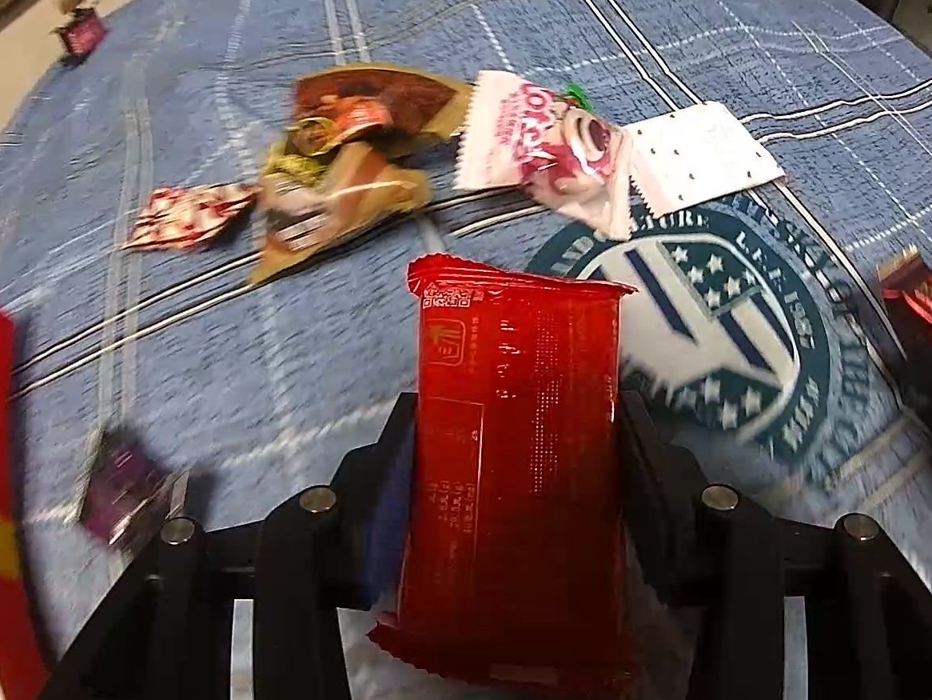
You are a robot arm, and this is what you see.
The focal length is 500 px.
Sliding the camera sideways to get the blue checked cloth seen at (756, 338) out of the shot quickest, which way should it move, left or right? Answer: Left
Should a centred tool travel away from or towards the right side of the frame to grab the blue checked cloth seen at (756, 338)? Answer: Towards
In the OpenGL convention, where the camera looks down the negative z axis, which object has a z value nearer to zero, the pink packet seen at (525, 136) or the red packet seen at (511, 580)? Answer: The red packet
